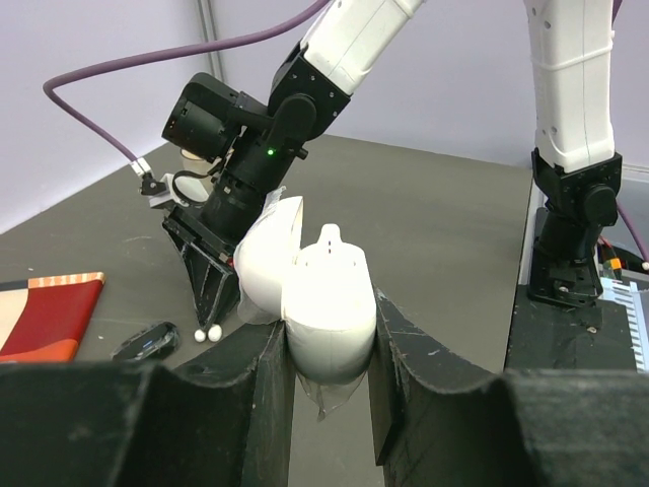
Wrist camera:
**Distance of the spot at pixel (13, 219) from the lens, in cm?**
Maybe 62.0 centimeters.

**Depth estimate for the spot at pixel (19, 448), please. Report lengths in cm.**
The camera is 3.0 centimeters from the spot at pixel (19, 448).

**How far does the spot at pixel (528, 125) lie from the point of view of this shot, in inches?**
The depth is 28.6 inches.

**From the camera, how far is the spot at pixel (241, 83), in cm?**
Its depth is about 94.5 centimeters.

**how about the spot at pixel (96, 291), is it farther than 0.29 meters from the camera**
Yes

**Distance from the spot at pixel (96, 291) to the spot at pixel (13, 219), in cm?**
Around 28.2 centimeters, point to point.

